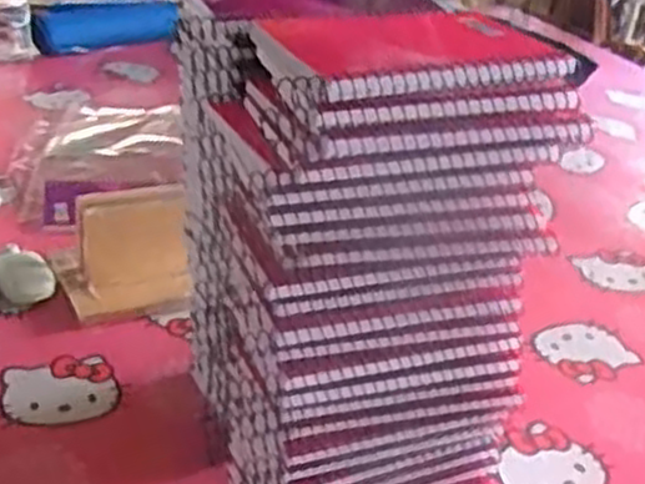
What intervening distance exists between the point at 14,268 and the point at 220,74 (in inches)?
13.03

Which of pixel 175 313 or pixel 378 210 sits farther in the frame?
pixel 175 313

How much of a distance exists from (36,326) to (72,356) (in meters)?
0.055

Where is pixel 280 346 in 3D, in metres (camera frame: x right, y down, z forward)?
(-0.020, 0.049, 0.440)

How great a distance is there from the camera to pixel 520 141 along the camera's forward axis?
1.448 ft

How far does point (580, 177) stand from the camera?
1063 mm

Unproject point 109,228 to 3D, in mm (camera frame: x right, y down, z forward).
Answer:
(-165, -10, 734)

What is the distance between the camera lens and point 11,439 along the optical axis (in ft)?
1.987

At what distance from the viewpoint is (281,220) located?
0.424 m

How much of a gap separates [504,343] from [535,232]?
0.063 m

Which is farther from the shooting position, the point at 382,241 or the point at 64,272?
the point at 64,272

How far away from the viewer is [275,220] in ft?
1.387

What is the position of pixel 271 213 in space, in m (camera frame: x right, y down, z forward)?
(-0.023, -0.012, 0.419)

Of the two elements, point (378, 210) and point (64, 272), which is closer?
point (378, 210)

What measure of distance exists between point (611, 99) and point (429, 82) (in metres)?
0.944

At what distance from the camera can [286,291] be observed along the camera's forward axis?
435mm

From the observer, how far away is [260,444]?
46.1 cm

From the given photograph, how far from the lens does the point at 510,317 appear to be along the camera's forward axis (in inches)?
18.97

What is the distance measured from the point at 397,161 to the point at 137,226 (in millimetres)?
365

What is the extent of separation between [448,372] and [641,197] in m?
0.637

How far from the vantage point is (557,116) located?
0.445 metres
